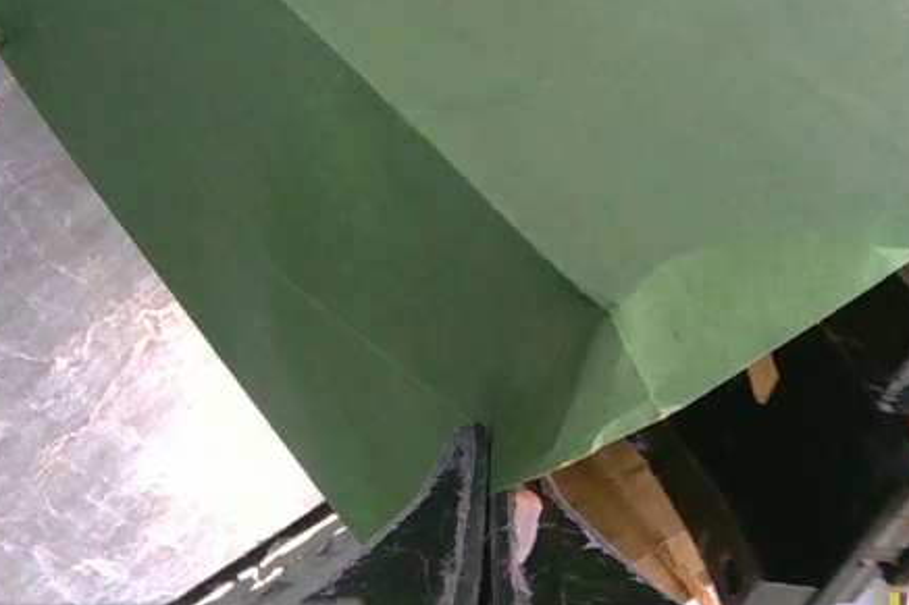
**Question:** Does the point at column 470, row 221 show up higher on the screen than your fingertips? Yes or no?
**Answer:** Yes.

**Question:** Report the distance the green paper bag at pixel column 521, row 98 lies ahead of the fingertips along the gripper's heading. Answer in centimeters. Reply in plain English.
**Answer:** Approx. 3.2 cm.

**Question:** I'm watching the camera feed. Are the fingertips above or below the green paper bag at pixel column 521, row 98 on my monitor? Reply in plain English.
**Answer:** The fingertips appear below the green paper bag at pixel column 521, row 98 in the camera image.

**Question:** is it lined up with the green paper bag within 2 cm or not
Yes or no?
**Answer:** No

